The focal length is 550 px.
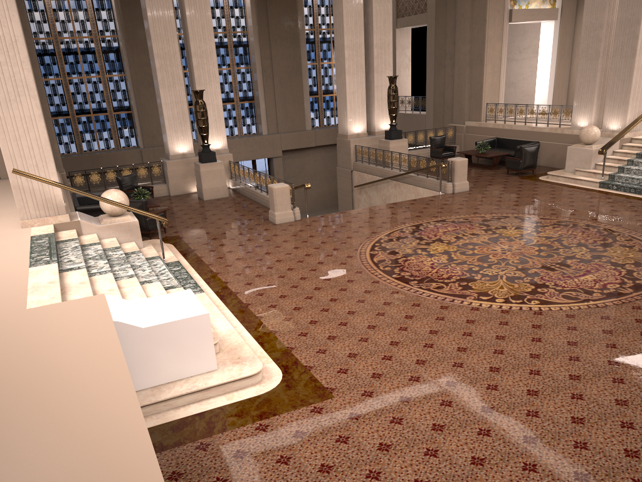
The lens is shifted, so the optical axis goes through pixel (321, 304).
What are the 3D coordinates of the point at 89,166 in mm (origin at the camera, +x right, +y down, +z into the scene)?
(-8744, -5221, 20849)

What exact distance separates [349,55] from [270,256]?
32.9ft

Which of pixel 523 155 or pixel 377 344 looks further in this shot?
pixel 523 155

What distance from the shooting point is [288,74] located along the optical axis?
76.2 ft

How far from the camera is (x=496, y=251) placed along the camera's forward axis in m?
9.56

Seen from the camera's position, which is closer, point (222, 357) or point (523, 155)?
point (222, 357)

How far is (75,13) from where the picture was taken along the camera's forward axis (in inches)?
782

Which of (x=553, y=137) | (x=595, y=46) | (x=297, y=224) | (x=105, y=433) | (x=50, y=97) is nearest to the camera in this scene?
(x=105, y=433)

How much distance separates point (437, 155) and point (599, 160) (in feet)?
17.5

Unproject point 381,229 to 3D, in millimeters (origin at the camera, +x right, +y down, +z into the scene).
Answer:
(1235, -1531, 11275)

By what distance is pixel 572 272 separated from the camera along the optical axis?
27.6 feet

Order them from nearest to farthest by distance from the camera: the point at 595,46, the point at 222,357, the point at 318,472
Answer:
the point at 318,472 < the point at 222,357 < the point at 595,46

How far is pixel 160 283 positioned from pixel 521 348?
480 centimetres

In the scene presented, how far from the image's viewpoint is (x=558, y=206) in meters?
12.1

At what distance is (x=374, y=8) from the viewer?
17.0 m

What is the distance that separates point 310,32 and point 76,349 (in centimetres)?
2251

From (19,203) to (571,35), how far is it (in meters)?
20.2

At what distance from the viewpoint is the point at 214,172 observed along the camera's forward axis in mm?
14930

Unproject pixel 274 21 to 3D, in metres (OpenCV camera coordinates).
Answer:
(-1.88, -11.41, 22.25)

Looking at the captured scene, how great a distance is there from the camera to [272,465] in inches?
184

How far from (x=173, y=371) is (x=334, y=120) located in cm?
2185

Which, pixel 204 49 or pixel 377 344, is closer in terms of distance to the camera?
pixel 377 344

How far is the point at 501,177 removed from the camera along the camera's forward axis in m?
15.5
